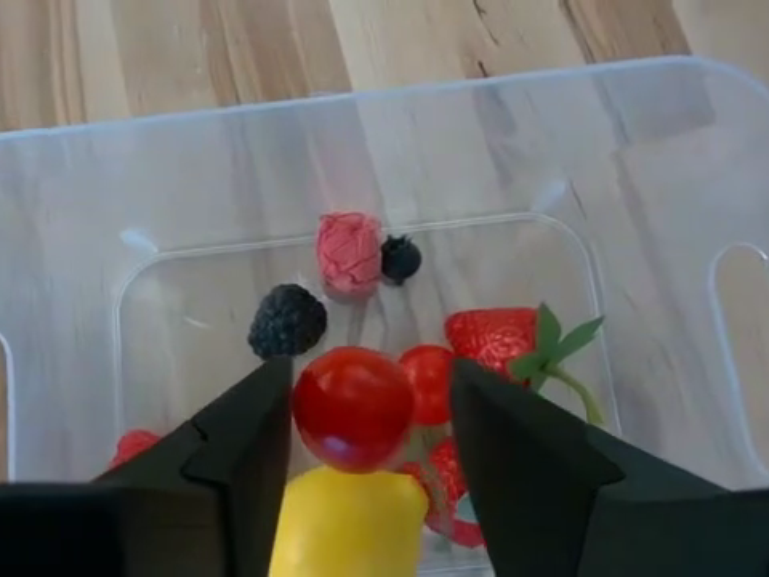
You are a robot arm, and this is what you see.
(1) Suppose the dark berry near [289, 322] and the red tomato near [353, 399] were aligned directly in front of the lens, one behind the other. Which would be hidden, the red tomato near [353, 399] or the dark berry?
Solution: The dark berry
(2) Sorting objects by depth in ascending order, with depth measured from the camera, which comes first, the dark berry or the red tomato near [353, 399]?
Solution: The red tomato
